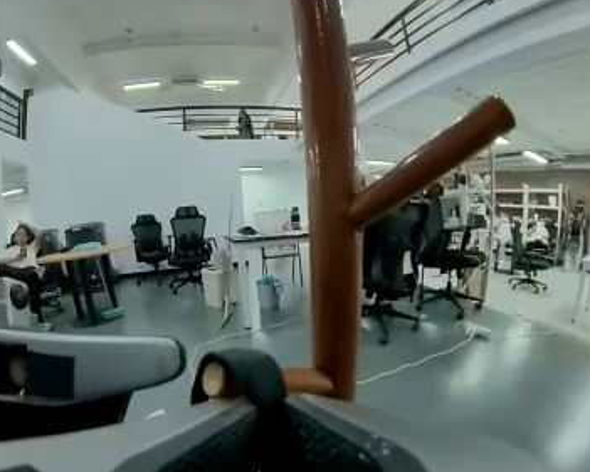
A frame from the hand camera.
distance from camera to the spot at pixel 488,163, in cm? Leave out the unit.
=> 269
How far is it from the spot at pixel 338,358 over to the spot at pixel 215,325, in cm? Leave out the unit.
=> 234
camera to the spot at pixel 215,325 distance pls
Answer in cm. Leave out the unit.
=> 222
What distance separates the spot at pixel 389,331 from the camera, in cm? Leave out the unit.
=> 193
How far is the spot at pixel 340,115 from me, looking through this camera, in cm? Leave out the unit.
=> 14
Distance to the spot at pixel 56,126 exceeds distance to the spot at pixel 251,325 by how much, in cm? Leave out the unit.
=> 102
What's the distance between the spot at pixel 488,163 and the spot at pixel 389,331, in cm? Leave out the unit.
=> 237
